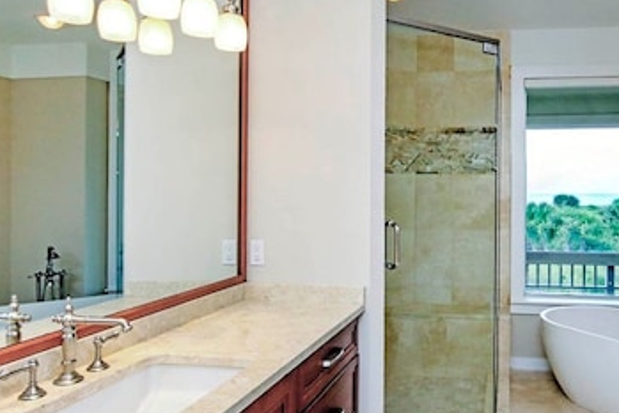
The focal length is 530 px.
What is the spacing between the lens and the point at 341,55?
7.67 ft

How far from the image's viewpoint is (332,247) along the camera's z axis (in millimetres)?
2374

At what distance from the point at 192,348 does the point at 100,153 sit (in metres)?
0.67

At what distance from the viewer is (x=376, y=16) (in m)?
2.30

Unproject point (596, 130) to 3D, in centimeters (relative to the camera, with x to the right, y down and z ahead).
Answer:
(231, -61, 390)

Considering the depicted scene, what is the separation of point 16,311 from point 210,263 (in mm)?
902

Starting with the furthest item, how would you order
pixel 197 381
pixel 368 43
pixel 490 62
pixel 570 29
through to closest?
pixel 570 29
pixel 490 62
pixel 368 43
pixel 197 381

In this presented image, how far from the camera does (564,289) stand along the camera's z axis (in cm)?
417

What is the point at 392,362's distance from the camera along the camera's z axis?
308 cm

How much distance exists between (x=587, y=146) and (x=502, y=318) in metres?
1.55

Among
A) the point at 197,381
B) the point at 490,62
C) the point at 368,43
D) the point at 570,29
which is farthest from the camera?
the point at 570,29

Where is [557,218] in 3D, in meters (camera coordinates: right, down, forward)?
(2.07, 0.11, 4.11)

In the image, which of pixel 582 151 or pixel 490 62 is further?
pixel 582 151

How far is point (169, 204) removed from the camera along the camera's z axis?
2.16m

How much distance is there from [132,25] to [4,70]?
0.46 m

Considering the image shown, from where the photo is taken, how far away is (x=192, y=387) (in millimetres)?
1654

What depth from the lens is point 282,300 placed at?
2445mm

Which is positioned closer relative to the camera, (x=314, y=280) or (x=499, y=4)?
(x=314, y=280)

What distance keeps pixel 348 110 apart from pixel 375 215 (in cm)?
48

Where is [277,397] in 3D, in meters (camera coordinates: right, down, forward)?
(-0.08, 0.53, 1.52)

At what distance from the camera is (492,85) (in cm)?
318

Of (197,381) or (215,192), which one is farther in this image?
(215,192)

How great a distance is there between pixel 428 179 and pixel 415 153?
7.8 inches
